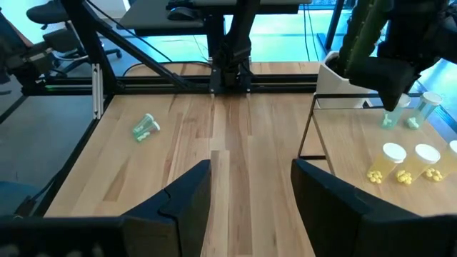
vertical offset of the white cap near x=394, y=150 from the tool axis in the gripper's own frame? down: 7.0 centimetres
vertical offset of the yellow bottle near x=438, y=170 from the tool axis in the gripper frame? down: 11.4 centimetres
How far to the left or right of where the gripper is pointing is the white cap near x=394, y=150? right: 18.9 centimetres
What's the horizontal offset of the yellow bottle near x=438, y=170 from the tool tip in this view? right: 27.9 centimetres
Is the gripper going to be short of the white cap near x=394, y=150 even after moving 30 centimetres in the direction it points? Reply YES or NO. NO
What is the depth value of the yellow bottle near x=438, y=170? 32.2 centimetres
